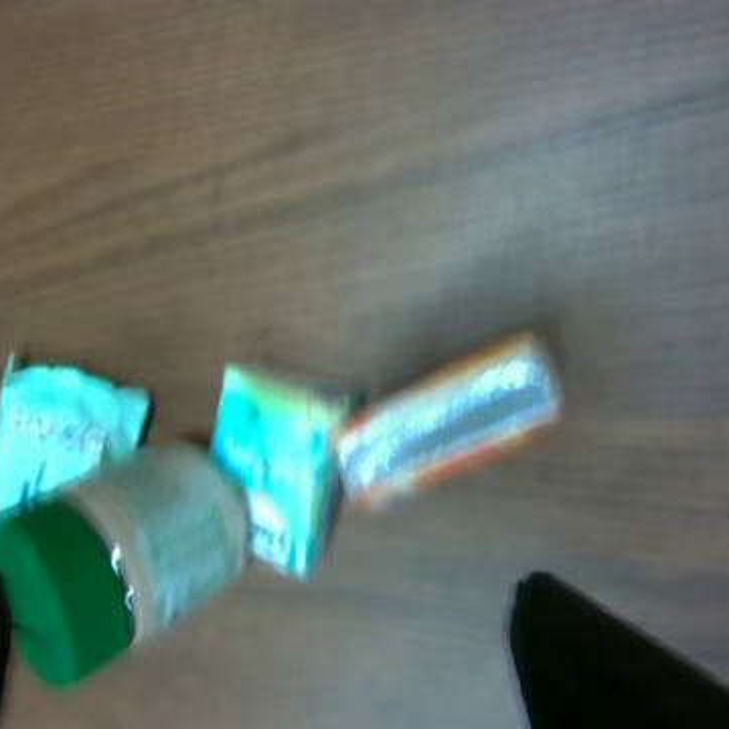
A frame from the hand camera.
| length estimate for the small packet (cm) | 8 |
| estimated width of the small packet (cm) | 5 |
| camera range to the bar (cm) | 21 |
| the jar z-depth (cm) | 22 |
